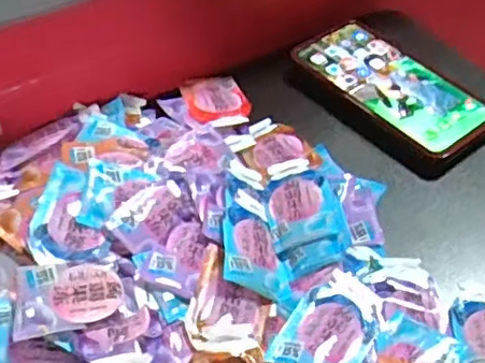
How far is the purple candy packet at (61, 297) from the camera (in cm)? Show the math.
Opposite edges: (13, 303), (124, 294)
Physical size ≈ 6.3 cm
Size in pixels = sqrt((124 - 13)^2 + (303 - 294)^2) = 111 px
Focal length ≈ 640 px
Distance from the camera = focal length * physical size / size in pixels = 640 * 6.3 / 111 = 36.3 cm
